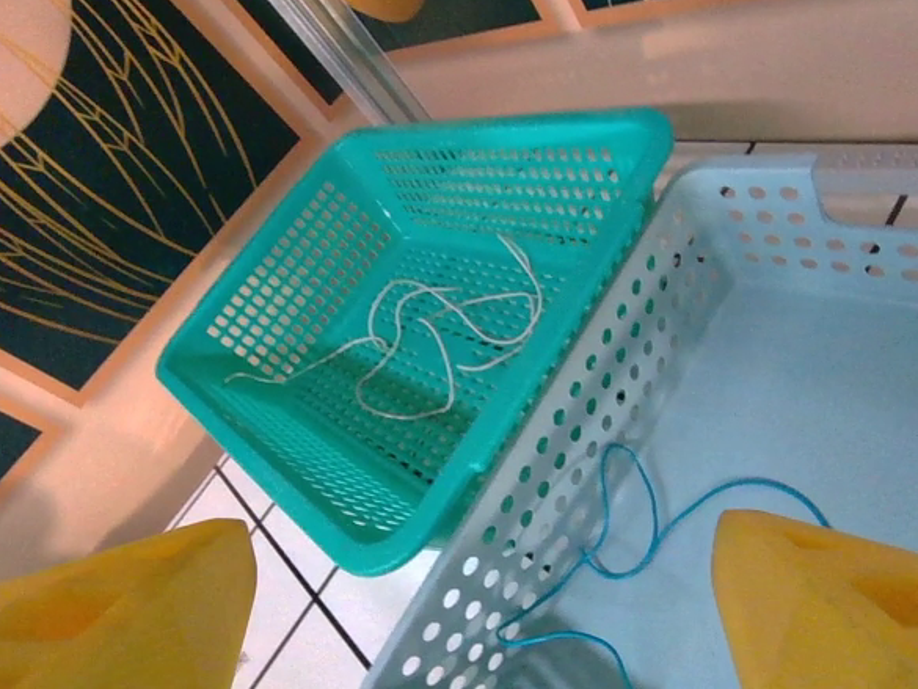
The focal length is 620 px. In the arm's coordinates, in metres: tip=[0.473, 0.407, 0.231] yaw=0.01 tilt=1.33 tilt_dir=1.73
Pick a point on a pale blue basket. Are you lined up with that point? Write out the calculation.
Pale blue basket: at (717, 250)
Where the gripper would land if it went straight down: below the picture
Offset right in the picture: about 0.054 m
Offset up in the picture: about 0.222 m
Picture right, in the arm's axes = (cos(yaw), sin(yaw)) = (cos(0.01), sin(0.01)) = (1.000, 0.010)
Picture up, in the arm's axes = (-sin(yaw), cos(yaw)) = (-0.010, 1.000)
Move = offset right * picture right + offset up * picture up = 0.054 * (1.000, 0.010) + 0.222 * (-0.010, 1.000) = (0.052, 0.223) m
New position = tip + move = (0.473, 0.407) + (0.052, 0.223) = (0.525, 0.630) m
Distance to move = sqrt(0.052^2 + 0.223^2) = 0.229 m
Lined up (within 0.02 m)? 0.229 >= 0.02, so no
